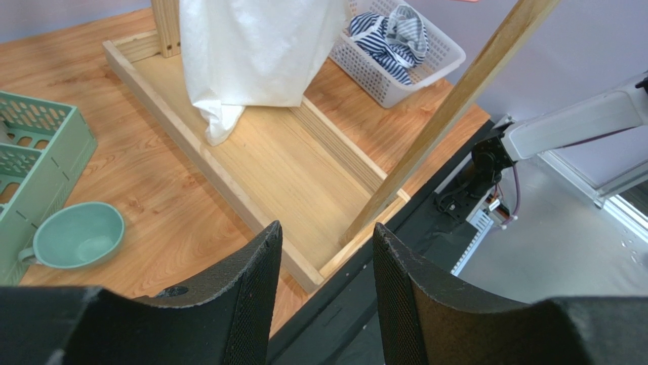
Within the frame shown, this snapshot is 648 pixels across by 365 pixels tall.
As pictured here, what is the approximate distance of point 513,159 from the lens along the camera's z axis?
56.1cm

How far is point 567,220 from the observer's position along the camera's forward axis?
726mm

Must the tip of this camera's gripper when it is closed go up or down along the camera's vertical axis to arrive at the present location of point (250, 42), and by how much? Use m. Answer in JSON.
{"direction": "up", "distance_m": 0.237}

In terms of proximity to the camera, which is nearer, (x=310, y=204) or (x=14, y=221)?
(x=14, y=221)

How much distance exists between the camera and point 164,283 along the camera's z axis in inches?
18.08

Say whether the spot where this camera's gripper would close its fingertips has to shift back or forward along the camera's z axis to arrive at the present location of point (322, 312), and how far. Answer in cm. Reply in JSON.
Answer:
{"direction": "forward", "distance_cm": 34.4}

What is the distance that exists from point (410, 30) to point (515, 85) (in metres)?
0.296

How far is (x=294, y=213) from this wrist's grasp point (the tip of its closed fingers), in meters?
0.416

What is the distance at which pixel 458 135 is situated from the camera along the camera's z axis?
0.781 meters

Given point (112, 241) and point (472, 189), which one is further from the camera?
point (472, 189)

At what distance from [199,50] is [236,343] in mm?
500

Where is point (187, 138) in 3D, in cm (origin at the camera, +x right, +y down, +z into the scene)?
(-22.7, -7.6, 52.7)

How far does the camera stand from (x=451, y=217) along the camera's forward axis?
2.101 ft

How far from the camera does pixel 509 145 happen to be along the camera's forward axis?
21.83 inches

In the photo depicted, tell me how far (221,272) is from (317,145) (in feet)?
1.861

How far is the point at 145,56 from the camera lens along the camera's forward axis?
0.641 m

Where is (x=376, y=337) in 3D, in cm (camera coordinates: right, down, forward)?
(7.2, 22.7, 49.1)

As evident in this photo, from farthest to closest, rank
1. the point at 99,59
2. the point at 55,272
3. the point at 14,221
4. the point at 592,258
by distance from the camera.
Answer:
the point at 592,258, the point at 99,59, the point at 55,272, the point at 14,221

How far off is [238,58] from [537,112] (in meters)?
0.725

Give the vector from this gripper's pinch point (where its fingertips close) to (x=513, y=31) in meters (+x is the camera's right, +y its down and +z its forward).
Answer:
(0.128, -0.126, 0.076)

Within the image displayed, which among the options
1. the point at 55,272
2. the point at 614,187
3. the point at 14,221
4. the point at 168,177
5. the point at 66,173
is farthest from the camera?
the point at 614,187

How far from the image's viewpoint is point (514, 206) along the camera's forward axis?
702 millimetres

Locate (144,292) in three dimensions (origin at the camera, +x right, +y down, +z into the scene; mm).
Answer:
(-253, 146, 447)

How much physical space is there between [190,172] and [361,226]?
0.994ft

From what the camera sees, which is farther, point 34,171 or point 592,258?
point 592,258

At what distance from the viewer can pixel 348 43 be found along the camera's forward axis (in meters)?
0.684

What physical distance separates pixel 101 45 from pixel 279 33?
0.408m
